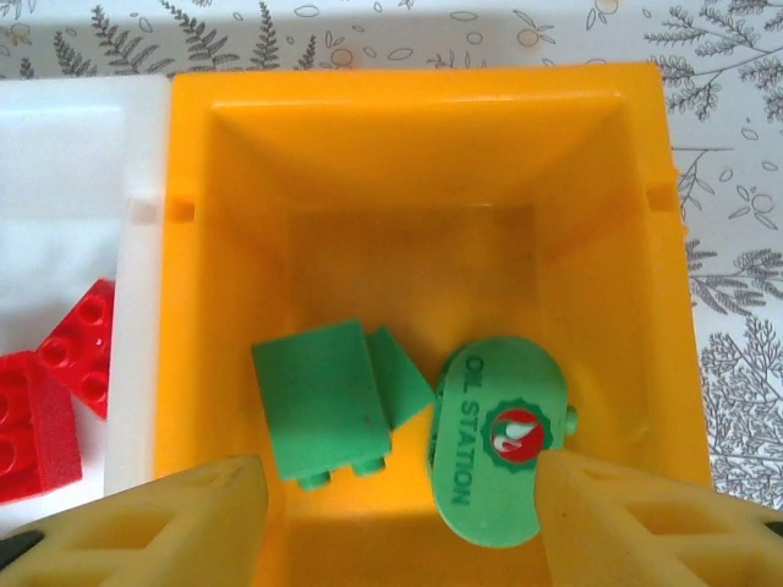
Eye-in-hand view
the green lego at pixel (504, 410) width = 38 mm
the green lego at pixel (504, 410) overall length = 63 mm
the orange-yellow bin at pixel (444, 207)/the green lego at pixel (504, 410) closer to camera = the green lego
